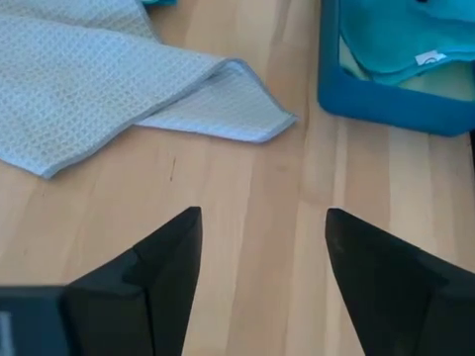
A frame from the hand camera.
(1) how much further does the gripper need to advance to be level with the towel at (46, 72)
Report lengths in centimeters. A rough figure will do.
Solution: 23cm.
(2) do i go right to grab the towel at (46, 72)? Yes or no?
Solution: No.
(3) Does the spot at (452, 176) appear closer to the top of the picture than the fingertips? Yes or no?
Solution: Yes.
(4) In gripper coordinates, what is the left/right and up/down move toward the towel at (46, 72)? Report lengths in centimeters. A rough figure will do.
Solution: Left by 19cm / up by 4cm.
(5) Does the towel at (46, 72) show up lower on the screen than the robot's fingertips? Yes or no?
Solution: No.
